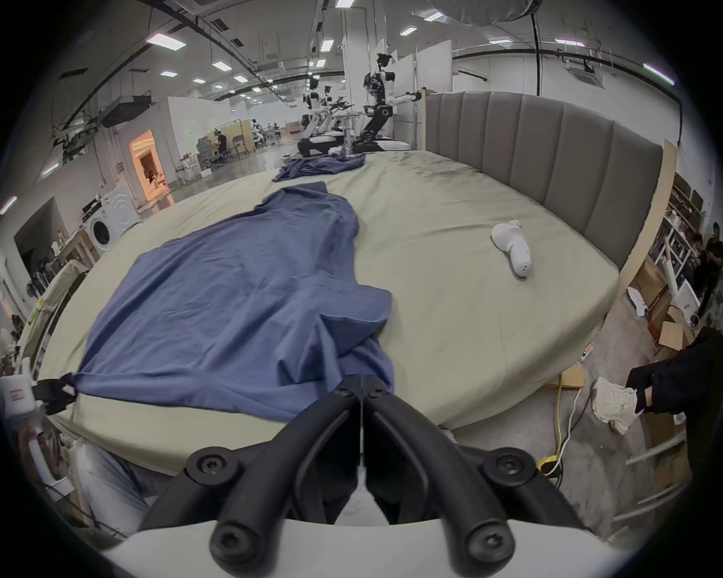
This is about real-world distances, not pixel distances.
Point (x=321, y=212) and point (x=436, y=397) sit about 38.4 cm from each other.
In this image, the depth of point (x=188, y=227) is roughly 49.6 cm.
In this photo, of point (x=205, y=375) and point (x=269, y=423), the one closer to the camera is point (x=269, y=423).
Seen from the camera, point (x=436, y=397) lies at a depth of 16.3 cm.
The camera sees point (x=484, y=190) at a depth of 52.9 cm.
